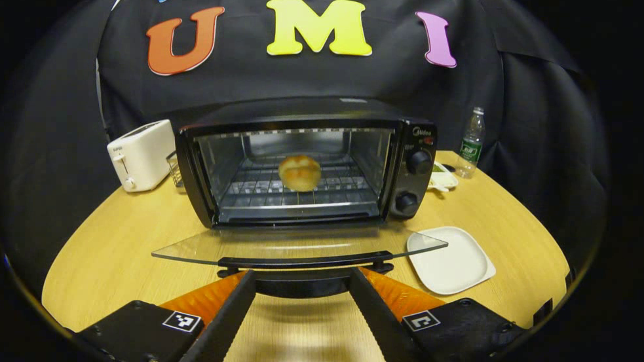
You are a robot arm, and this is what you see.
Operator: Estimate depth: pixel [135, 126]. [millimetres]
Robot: 550 millimetres.
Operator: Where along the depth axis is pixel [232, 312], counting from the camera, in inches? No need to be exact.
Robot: 3 inches.
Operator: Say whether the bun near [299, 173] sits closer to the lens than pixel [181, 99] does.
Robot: Yep.
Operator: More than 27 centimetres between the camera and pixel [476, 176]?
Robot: Yep.
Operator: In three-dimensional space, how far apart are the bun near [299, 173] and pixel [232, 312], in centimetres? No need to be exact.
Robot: 25 centimetres.
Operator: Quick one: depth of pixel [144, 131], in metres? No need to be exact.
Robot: 0.36 metres.
